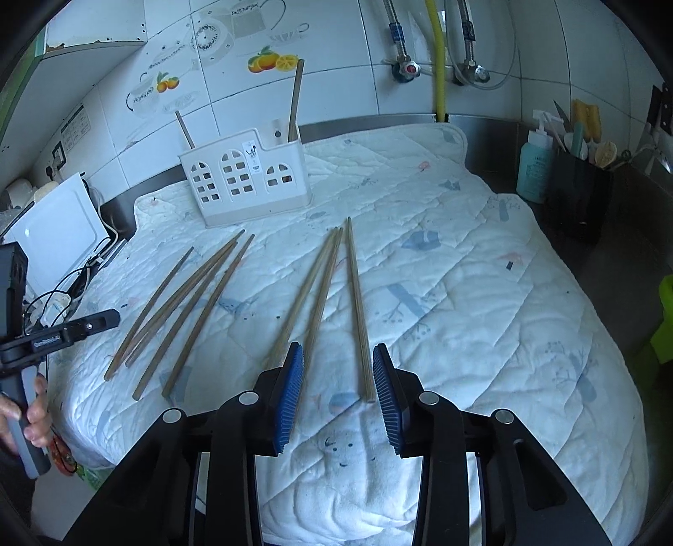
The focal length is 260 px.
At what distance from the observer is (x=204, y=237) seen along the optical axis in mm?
378

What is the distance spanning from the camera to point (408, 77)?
312mm

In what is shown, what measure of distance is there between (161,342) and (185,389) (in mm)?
76

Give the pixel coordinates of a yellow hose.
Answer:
[437,55]

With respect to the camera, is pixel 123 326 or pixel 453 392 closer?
pixel 453 392

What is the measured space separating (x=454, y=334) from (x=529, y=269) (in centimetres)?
12.5

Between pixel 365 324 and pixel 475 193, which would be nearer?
pixel 365 324

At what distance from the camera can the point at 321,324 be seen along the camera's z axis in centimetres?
20.5

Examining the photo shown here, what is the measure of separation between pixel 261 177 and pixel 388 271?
23.9cm

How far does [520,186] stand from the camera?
337 mm

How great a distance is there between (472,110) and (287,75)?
1.213 feet

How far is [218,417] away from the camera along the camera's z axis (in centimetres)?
6.4

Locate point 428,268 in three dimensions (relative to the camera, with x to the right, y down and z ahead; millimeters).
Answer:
(87, -16, 231)

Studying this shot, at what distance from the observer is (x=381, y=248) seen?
0.269 meters

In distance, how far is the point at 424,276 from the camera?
22.5 centimetres

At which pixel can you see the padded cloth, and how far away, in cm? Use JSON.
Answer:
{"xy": [462, 269], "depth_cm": 22.2}

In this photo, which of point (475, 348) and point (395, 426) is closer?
point (395, 426)

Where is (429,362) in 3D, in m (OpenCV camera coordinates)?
(0.063, 0.052, 0.162)

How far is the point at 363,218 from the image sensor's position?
0.325m
